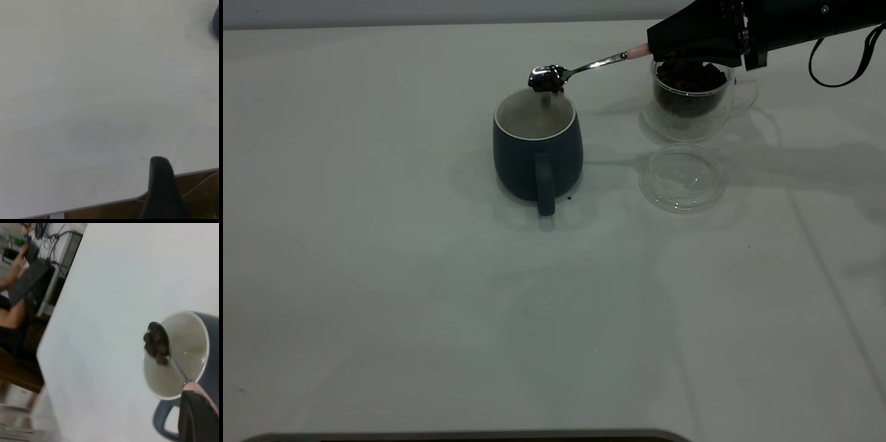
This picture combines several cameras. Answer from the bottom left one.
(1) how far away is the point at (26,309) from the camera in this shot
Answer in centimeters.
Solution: 152
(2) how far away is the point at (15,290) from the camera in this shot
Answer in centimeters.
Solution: 133
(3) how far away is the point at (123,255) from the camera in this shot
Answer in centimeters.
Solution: 55
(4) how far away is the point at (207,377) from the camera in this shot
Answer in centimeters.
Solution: 21
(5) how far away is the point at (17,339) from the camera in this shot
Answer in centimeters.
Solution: 168
